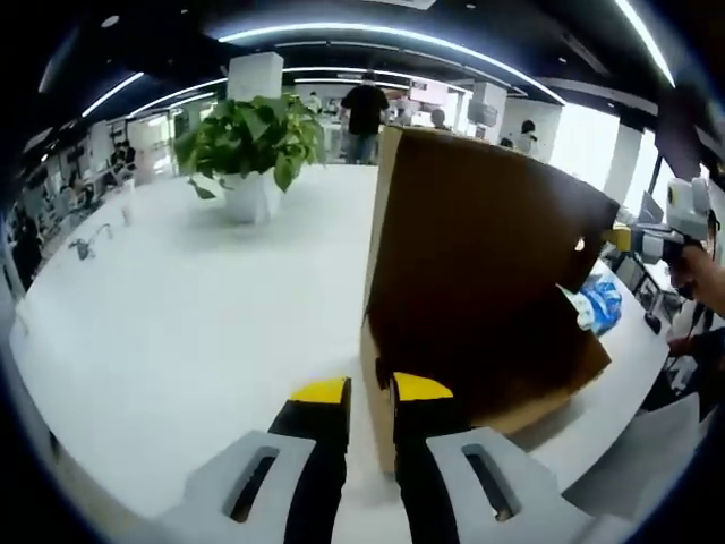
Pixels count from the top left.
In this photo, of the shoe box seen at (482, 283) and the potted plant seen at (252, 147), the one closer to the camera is the shoe box.
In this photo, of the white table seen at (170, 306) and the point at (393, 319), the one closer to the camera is the point at (393, 319).
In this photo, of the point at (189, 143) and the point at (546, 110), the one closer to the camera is the point at (189, 143).
